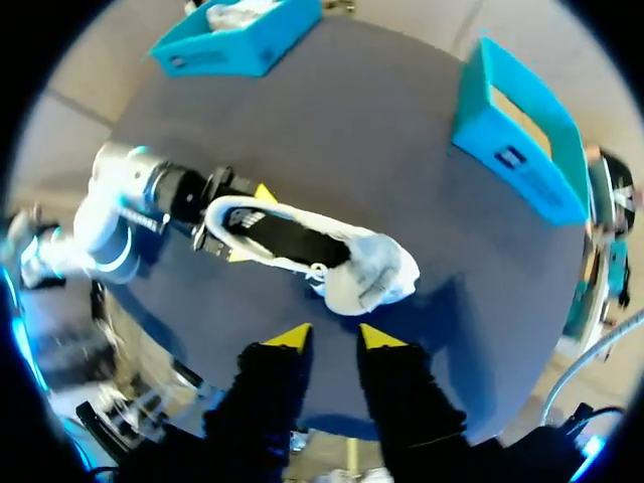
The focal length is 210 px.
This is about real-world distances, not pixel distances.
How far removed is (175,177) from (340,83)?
342 mm

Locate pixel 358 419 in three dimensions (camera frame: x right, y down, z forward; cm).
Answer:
(4.7, 35.3, 32.9)

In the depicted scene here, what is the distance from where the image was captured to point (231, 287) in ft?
1.070

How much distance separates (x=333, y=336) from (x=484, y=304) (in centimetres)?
29.8

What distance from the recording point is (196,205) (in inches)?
9.38

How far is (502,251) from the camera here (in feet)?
1.086

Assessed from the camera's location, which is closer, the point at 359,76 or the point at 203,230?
the point at 203,230

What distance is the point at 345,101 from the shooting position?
0.326m

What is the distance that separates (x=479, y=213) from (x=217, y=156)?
0.502 m

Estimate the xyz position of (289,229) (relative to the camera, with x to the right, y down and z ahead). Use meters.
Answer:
(-0.062, -0.024, 0.280)

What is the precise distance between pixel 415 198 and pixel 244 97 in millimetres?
393

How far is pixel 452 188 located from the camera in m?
0.329

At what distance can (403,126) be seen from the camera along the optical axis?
12.90 inches

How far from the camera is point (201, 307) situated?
12.80 inches

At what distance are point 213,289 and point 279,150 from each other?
26.8cm

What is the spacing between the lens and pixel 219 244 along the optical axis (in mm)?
270

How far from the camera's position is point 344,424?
1.079 ft

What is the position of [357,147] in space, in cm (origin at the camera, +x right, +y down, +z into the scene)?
(3.7, -16.9, 32.7)

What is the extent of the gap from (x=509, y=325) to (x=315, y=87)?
0.652 metres

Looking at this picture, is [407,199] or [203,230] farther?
[407,199]

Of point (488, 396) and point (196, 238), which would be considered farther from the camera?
point (488, 396)
